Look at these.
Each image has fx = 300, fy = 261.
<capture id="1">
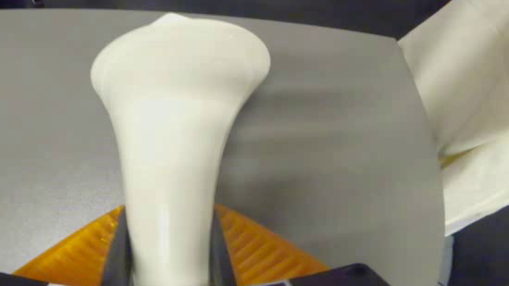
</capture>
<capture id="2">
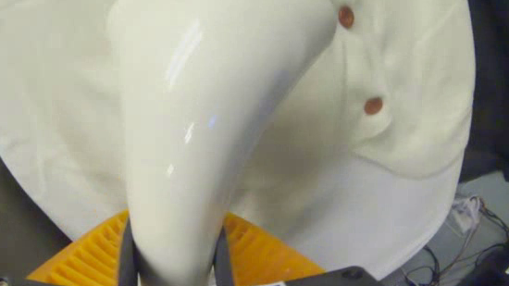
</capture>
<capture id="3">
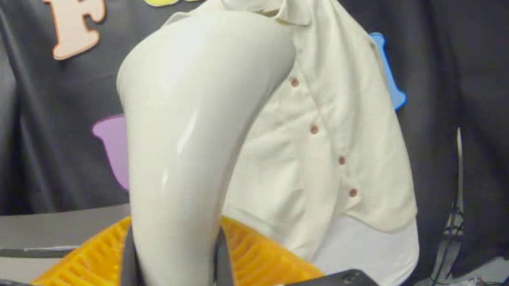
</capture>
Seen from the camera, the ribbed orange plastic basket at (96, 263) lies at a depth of 93 mm.
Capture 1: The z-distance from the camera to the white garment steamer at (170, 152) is 141 mm.
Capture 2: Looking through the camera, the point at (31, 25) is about 128 mm away.
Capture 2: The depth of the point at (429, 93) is 202 mm.
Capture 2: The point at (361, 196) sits 238 mm from the camera.
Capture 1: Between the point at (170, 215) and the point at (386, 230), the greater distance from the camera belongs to the point at (386, 230).
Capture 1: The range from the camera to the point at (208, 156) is 150 mm.
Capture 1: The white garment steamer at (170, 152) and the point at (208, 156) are 19 mm apart.
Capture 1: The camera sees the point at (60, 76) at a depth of 191 mm.
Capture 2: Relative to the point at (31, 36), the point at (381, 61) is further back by 59 mm.
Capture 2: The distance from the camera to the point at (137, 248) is 111 mm.
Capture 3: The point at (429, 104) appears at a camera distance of 913 mm.
